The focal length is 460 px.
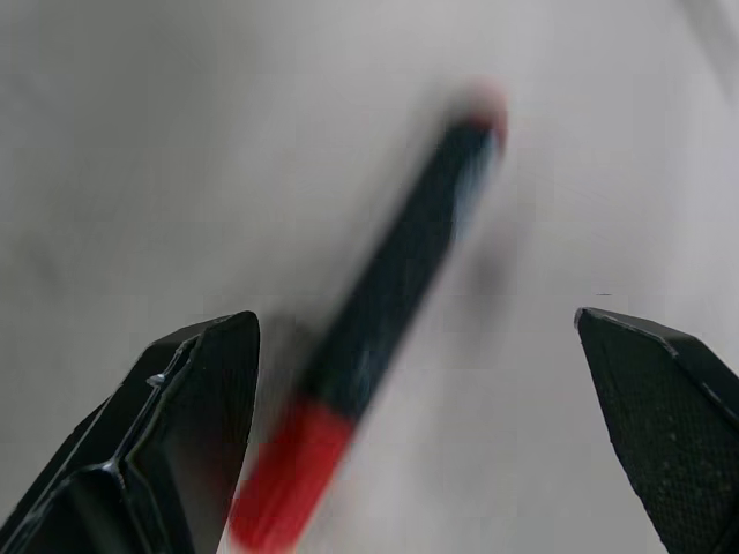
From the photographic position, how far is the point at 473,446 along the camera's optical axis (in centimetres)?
11.4

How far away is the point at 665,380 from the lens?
71mm

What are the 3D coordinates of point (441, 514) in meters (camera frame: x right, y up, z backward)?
(0.019, -0.057, -0.109)

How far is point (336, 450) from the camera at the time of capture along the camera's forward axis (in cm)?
10.4

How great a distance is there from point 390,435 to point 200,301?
0.186 ft

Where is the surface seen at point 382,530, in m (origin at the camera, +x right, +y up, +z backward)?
(0.005, -0.059, -0.105)

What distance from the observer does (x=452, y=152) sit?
0.13 metres

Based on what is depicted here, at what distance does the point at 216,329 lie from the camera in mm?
79

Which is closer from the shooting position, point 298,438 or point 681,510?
point 681,510

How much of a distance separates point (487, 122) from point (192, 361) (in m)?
0.11

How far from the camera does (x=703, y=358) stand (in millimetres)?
69

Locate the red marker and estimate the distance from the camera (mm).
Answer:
(381,335), 114 mm

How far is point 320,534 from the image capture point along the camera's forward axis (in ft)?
0.33

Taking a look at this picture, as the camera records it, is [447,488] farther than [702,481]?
Yes

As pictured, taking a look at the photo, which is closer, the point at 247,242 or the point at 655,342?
the point at 655,342

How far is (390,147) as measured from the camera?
0.433ft

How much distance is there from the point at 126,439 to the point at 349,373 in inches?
2.30
